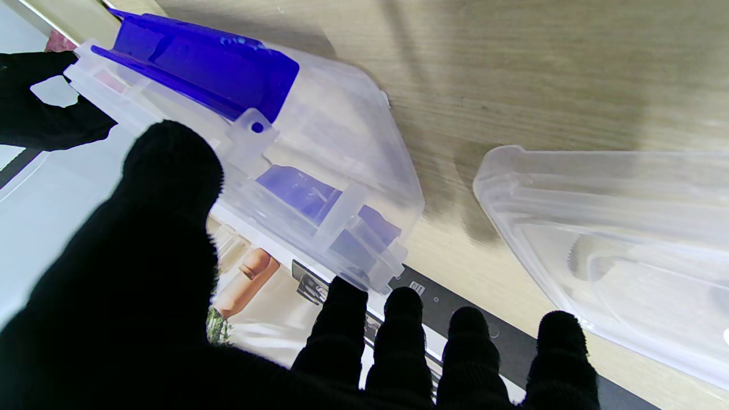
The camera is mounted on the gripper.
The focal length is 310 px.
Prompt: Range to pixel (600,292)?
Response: Somewhere near 13.8cm.

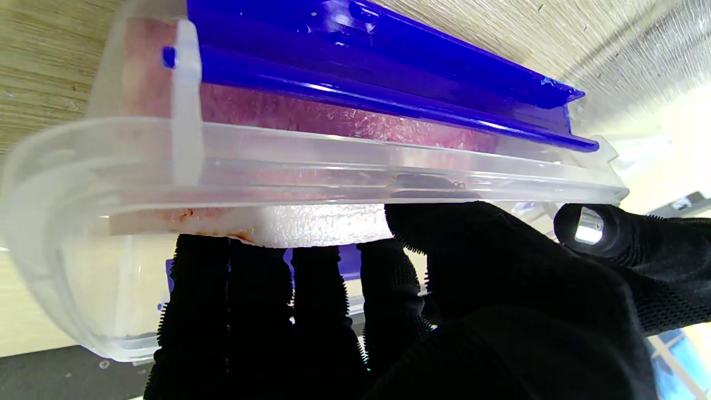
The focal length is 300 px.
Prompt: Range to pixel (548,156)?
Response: Somewhere near 12.1cm.

